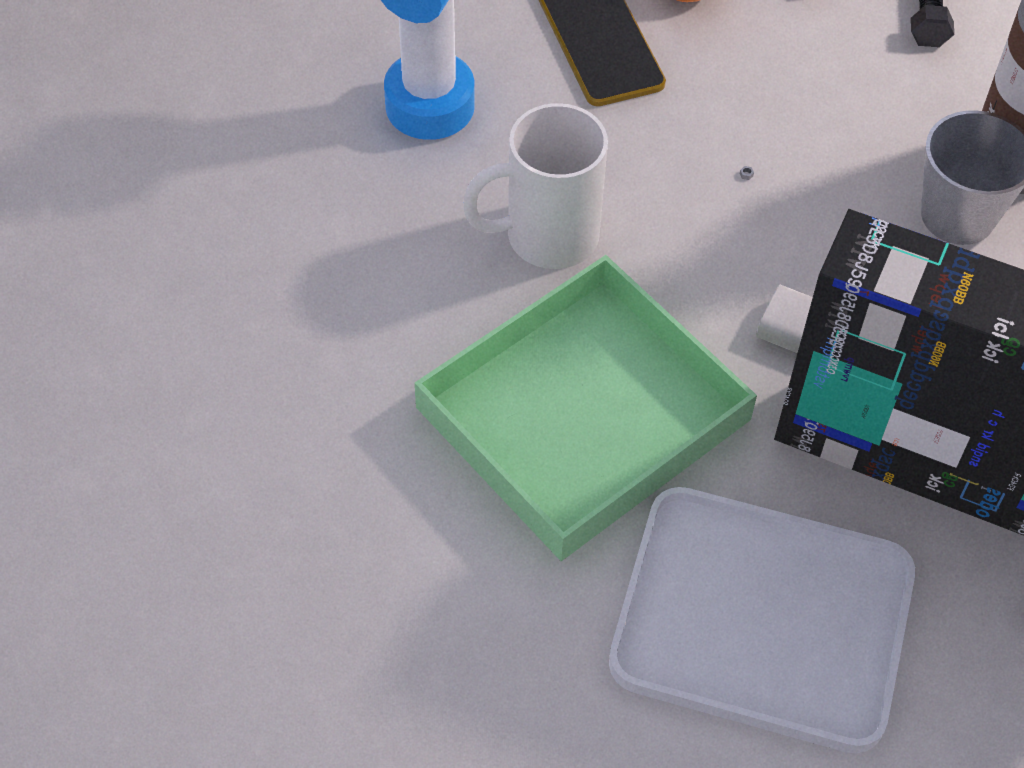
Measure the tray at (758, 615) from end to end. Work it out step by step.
Physical size ≈ 18.1 cm
Edges: (630, 579), (899, 655)
Size in the image = √((899 − 630)² + (655 − 579)²) = 280 px
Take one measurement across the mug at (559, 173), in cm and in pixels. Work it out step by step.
Physical size ≈ 12.2 cm
Edges: (512, 247), (596, 117)
Size in the image = √((596 − 512)² + (247 − 117)²) = 155 px
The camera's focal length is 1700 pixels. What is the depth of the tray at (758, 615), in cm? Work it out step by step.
Distance = focal length × physical size ÷ size in the image = 1700 × 18.1 ÷ 280 = 109.9 cm
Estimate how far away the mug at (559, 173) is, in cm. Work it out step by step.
Distance = focal length × physical size ÷ size in the image = 1700 × 12.2 ÷ 155 = 133.8 cm
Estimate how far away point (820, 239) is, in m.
1.309
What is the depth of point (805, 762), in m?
1.077
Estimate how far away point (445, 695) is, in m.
1.099
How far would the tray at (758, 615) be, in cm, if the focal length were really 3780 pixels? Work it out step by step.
Distance = focal length × physical size ÷ size in the image = 3780 × 18.1 ÷ 280 = 244.3 cm
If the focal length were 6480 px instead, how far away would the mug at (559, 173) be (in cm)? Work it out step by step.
Distance = focal length × physical size ÷ size in the image = 6480 × 12.2 ÷ 155 = 510.0 cm
